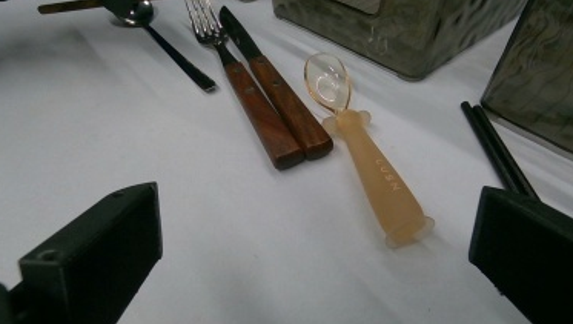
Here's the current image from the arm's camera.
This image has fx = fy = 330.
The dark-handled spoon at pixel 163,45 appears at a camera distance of 27.1 centimetres.
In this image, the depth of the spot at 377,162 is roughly 15.6 centimetres.
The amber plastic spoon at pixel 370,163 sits 15.5 centimetres from the camera.
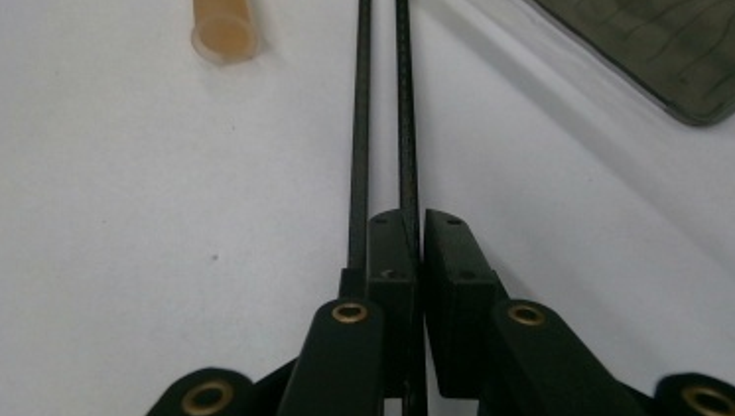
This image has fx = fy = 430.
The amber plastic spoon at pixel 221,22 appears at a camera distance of 13.9 centimetres.
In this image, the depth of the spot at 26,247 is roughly 12.7 centimetres.
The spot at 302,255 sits 12.3 centimetres from the camera.
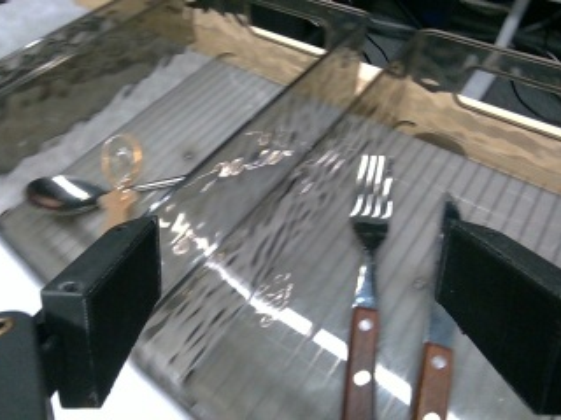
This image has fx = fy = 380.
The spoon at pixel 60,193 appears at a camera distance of 25.1 centimetres.
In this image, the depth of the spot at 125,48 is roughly 30.6 centimetres.
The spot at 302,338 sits 20.8 centimetres from the camera.
